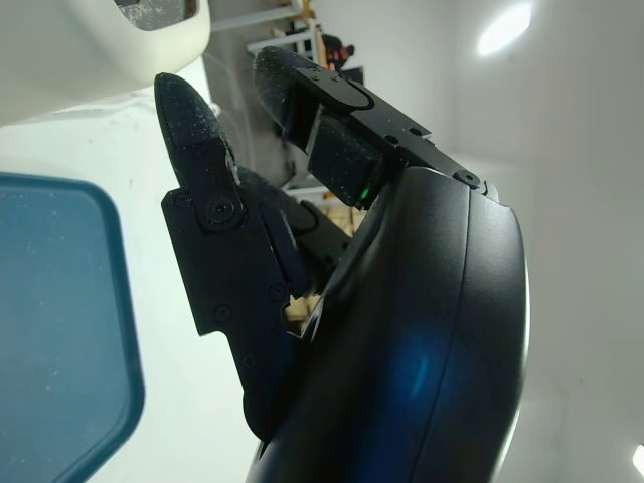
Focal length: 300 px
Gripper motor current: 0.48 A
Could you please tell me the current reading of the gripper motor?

The gripper motor current is 0.48 A.

Give me the range from the camera to point (53, 298). I need it in centimeters. Tell me briefly.

The depth is 23.7cm.

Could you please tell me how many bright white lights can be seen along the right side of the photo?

Two lights

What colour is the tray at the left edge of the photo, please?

Blue

Checking: how far is point (134, 349) from my camera right now? I need it in centimeters. Tell me briefly.

Around 31.3cm.

Depth to the tray at (51, 333), please. I need it in centimeters. Tell me briefly.

Roughly 23.3cm from the viewpoint.

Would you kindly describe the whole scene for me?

A black robotic gripper with jointed fingers reaches across the view, over a white surface. A blue tray lies at the left, and part of a rounded cream object with a dark opening is at the upper left. Behind the gripper there is a cluttered room with pale walls and bright lights.

